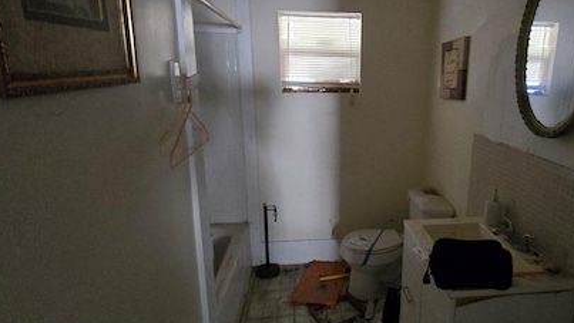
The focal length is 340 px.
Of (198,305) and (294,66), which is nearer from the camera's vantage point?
(198,305)

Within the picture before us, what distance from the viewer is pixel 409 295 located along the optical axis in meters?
1.44

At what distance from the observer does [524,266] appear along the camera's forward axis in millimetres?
1068

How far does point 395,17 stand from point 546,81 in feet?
4.63

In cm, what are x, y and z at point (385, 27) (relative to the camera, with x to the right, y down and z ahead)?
(70, -94, 228)

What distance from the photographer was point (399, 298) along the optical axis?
75.2 inches

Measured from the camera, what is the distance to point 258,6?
91.4 inches

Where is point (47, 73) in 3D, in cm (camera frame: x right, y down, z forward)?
(-32, -12, 54)

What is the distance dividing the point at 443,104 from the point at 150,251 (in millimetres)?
1862

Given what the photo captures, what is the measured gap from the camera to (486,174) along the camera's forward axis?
1.49 metres

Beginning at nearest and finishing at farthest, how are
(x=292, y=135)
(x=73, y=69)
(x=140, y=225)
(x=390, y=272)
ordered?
(x=73, y=69), (x=140, y=225), (x=390, y=272), (x=292, y=135)

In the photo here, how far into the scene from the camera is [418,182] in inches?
99.2

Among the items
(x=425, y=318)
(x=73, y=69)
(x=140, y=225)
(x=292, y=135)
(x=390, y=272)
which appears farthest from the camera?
(x=292, y=135)

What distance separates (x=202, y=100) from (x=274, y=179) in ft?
2.44

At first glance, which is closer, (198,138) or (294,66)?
(198,138)

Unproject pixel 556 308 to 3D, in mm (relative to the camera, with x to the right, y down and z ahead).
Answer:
(876, 479, 960)

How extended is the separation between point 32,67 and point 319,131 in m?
2.07

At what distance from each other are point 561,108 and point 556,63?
163 millimetres

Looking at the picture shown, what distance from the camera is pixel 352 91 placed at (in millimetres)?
2394

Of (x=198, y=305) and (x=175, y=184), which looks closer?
(x=175, y=184)

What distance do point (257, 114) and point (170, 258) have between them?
1632mm

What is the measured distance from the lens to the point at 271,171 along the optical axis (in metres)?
2.61

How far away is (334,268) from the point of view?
261cm
